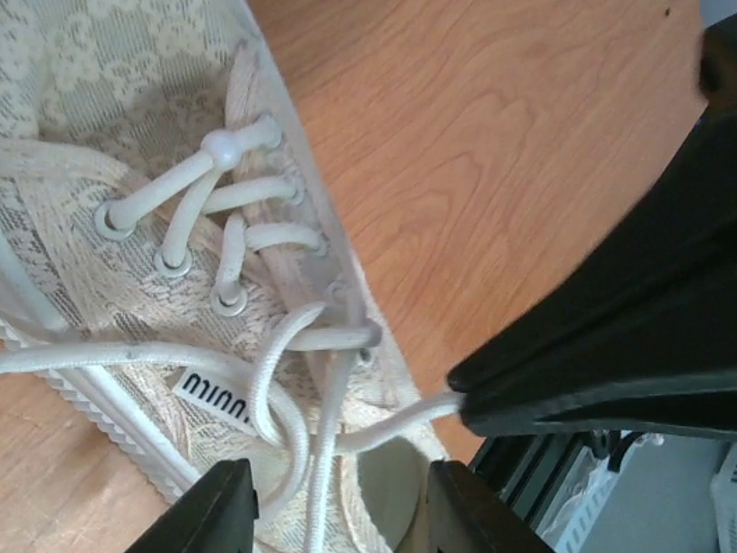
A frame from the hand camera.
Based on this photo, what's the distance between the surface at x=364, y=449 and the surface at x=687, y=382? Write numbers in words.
seven centimetres
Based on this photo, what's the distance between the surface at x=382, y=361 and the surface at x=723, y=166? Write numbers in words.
nine centimetres
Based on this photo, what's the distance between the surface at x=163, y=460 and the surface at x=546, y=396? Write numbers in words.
ten centimetres
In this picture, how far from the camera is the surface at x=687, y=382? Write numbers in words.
nine centimetres
